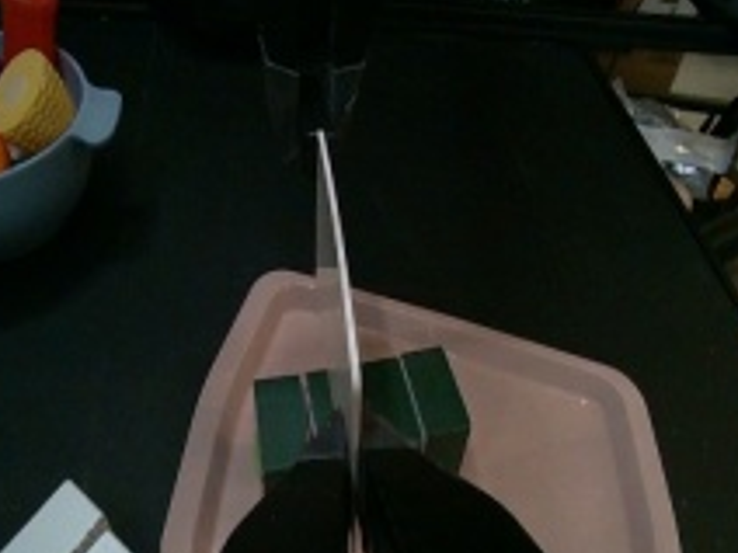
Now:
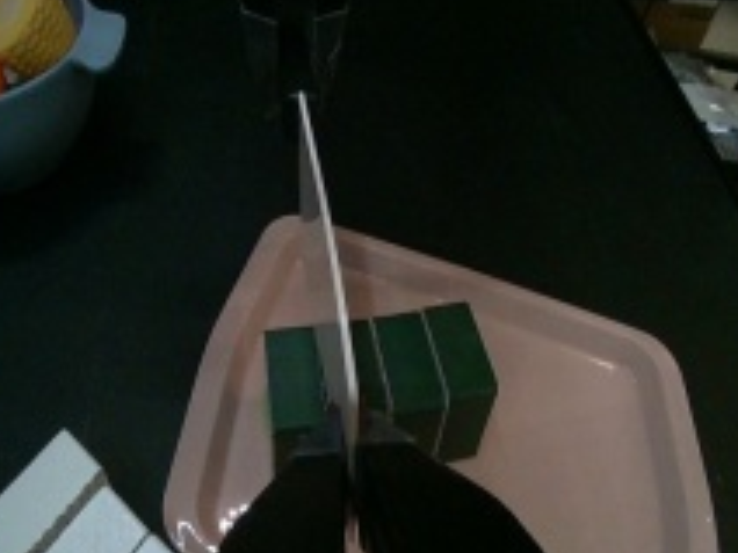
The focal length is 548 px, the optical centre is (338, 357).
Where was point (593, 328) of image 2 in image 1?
[562, 366]
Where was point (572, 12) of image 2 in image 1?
[539, 70]
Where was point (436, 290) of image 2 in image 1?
[415, 336]
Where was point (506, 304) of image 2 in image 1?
[480, 346]
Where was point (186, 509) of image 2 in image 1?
[182, 551]
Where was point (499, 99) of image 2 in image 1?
[472, 154]
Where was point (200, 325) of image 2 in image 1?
[193, 377]
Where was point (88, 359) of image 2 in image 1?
[89, 414]
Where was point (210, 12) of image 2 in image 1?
[200, 83]
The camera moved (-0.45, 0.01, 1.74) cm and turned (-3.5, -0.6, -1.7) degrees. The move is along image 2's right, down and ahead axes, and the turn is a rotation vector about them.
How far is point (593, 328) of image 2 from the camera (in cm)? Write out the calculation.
In image 1: (562, 366)
Lens distortion: small
With the camera's turn undone = (562, 366) rotated by (3.5, 0.6, 1.7) degrees = (569, 339)
Disparity in x = 569 − 593 = -24 px
Pixels from centre = 569 − 338 = 231 px
Depth = (focal length × move right − pixels from centre × move ahead) ÷ disparity = (548 × (-0.45) − 231 × 1.74) ÷ (-24) = (-246.6 − 401.94) ÷ (-24) = -648.54 ÷ (-24) = 27.0 cm
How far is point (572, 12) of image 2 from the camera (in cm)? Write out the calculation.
In image 1: (539, 70)
Lens distortion: small, but non-square pixels can throw off triangulation
Depth ≈ 44.3 cm
